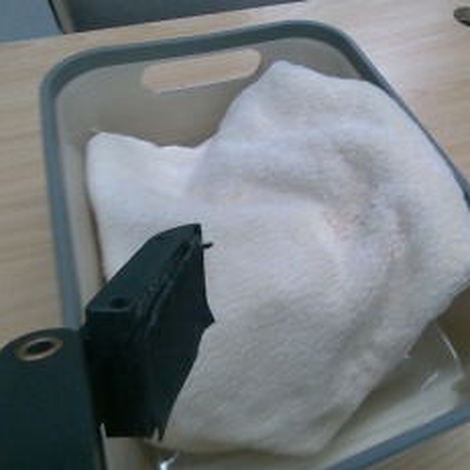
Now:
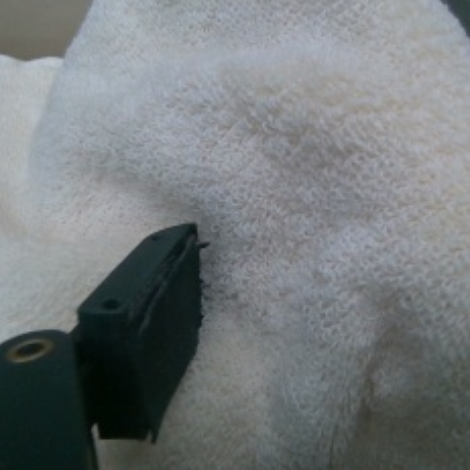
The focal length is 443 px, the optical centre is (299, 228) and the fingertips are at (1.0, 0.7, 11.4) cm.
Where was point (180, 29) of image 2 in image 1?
[292, 123]
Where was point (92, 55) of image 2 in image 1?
[241, 134]
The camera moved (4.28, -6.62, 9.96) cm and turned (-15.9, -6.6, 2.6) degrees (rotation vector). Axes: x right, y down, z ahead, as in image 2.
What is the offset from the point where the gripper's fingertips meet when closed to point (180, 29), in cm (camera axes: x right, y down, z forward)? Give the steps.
Same point in image 1: (292, 123)
Lens distortion: small
Without the rotation = (292, 123) rotated by (15.9, 6.6, -2.6) degrees = (337, -22)
Parallax in x = 337 - 180 = 157 px
Pixels from centre = 337 - 299 = 38 px
Depth = (focal length × move right - pixels from centre × move ahead) / parallax = (443 × 4.28 - 38 × 9.96) / 157 = (1896.04 - 378.48) / 157 = 1517.56 / 157 = 9.7 cm
Right of the camera = (x - centre x) × depth / focal length = (180 - 299) × 9.7 / 443 = -2.6 cm
Down from the camera = (y - centre y) × depth / focal length = (29 - 228) × 9.7 / 443 = -4.4 cm
From the fingertips = (right, down, depth) - fingertips = (-2.6, -4.4, 9.7) - (1.0, 0.7, 11.4) = (-3.6, -5.1, -1.7) cm
Between the fingers? no
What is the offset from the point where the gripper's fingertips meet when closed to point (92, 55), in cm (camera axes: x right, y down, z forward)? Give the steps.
Same point in image 1: (241, 134)
Lens distortion: small
Without the rotation = (241, 134) rotated by (15.9, 6.6, -2.6) degrees = (282, -3)
Parallax in x = 282 - 92 = 190 px
Pixels from centre = 282 - 299 = -17 px
Depth = (focal length × move right - pixels from centre × move ahead) / parallax = (443 × 4.28 - (-17) × 9.96) / 190 = (1896.04 - (-169.32)) / 190 = 2065.36 / 190 = 10.9 cm
Right of the camera = (x - centre x) × depth / focal length = (92 - 299) × 10.9 / 443 = -5.1 cm
Down from the camera = (y - centre y) × depth / focal length = (55 - 228) × 10.9 / 443 = -4.3 cm
From the fingertips = (right, down, depth) - fingertips = (-5.1, -4.3, 10.9) - (1.0, 0.7, 11.4) = (-6.1, -5.0, -0.5) cm
Between the fingers? no
